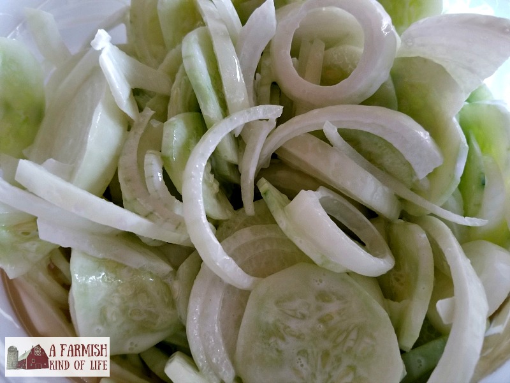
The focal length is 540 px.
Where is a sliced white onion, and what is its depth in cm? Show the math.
Pixel: (196, 196)
Edges: (209, 267), (223, 119)
Size in the image = √((223 − 209)² + (267 − 119)²) = 149 px
Physical size ≈ 4.6 cm
Depth = focal length × physical size / size in the image = 540 × 4.6 / 149 = 16.7 cm
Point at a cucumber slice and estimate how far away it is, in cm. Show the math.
Pixel: (435, 117)
Edges: (417, 58), (454, 189)
Size in the image = √((454 − 417)² + (189 − 58)²) = 136 px
Physical size ≈ 4.6 cm
Depth = focal length × physical size / size in the image = 540 × 4.6 / 136 = 18.3 cm
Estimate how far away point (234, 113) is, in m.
0.176
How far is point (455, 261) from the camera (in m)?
0.166
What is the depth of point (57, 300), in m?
0.199
